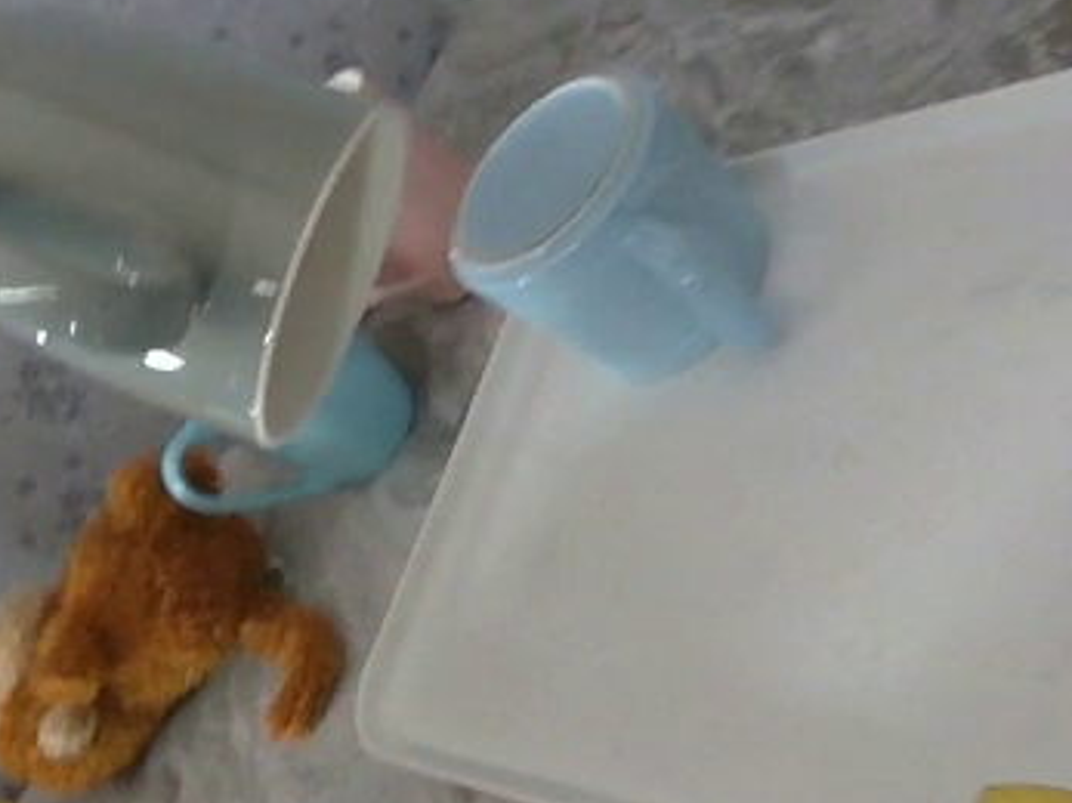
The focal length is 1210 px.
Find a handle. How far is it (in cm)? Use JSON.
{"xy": [733, 310], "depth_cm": 42.0}
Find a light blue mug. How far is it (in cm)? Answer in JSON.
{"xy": [610, 227], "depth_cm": 41.9}
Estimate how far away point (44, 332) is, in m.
0.233
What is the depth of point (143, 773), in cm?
62.3
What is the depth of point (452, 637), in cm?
49.3
